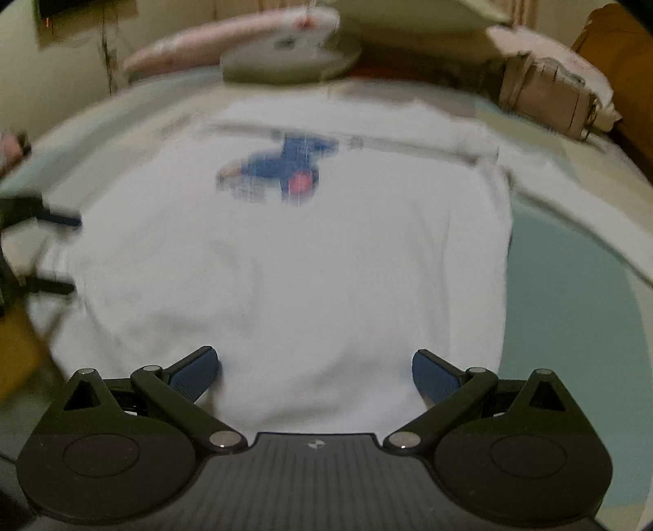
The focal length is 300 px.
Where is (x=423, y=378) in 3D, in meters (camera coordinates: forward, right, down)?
(0.118, 0.045, 0.042)

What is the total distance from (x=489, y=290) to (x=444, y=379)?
0.13m

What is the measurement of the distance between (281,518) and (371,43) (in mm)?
763

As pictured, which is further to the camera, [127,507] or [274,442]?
[274,442]

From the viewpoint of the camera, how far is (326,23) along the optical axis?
470 millimetres

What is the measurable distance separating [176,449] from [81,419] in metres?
0.03

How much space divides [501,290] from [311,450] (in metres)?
0.20

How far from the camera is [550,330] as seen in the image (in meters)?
0.17

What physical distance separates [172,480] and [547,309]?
0.24 meters

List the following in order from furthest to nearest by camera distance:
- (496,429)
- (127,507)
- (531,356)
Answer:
(531,356), (496,429), (127,507)

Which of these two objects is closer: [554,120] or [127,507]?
[127,507]

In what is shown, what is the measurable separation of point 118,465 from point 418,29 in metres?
0.74

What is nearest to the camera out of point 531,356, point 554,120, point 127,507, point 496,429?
point 127,507

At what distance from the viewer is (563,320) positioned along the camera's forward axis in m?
0.17

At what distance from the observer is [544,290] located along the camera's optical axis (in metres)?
0.19

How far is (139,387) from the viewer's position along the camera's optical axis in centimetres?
7.5

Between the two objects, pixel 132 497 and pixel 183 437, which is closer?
pixel 132 497

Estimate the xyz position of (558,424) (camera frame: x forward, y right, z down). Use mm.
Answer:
(50, 59, 35)

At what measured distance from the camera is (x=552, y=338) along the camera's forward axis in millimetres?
161

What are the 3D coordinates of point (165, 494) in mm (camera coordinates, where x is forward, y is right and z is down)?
(39, -26, 38)

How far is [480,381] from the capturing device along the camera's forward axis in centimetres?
8.0

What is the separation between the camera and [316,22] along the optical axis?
47.0 centimetres

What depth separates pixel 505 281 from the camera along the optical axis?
20.2 cm
